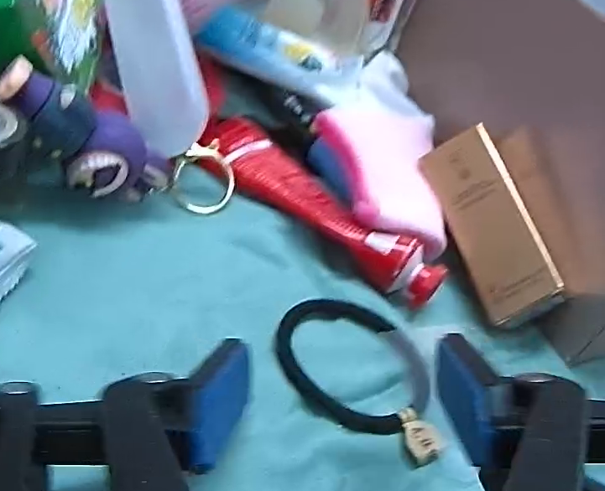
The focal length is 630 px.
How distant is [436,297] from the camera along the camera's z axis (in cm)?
24.3

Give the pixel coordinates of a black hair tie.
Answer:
[353,370]

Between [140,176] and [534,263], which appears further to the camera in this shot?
[534,263]

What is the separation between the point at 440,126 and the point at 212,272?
6.19 inches

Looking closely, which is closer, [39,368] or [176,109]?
[39,368]

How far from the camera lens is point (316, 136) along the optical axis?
27.1cm

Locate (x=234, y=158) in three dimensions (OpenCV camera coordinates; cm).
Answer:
(-2.7, -3.4, 24.3)

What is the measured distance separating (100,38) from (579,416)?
20.2 centimetres

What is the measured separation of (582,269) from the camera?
0.236m

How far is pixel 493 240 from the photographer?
241 mm

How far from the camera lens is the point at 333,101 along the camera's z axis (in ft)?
0.936

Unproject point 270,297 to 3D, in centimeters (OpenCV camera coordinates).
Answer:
(-1.1, 1.7, 20.9)

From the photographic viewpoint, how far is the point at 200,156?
0.225m

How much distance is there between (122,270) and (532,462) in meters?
0.147

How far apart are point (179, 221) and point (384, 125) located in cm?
11.0

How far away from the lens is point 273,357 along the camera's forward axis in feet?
0.625

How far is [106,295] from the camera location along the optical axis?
0.597 feet

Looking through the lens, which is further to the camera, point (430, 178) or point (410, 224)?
point (430, 178)
